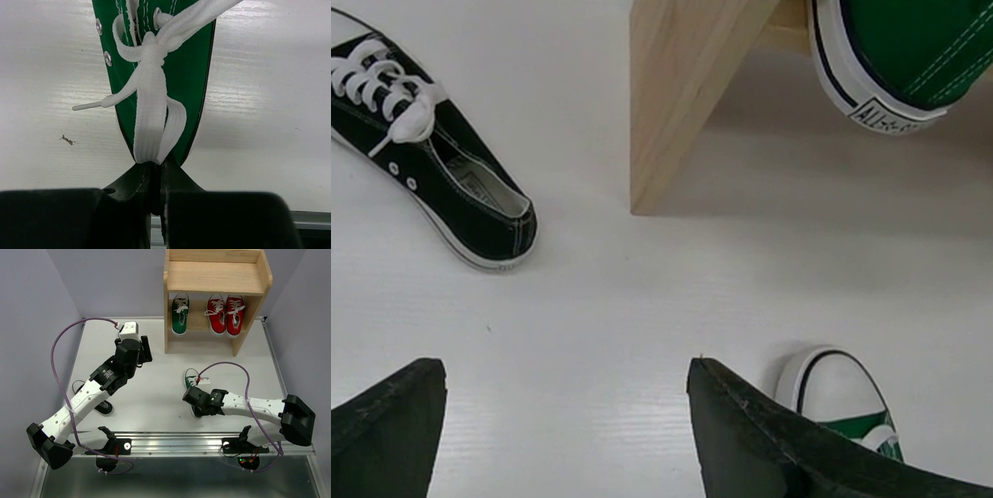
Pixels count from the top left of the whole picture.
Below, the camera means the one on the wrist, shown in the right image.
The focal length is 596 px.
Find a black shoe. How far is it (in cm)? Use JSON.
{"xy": [403, 128], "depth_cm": 36.4}
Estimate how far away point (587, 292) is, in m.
0.451
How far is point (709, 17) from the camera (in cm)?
31.5
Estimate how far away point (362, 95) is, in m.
0.400
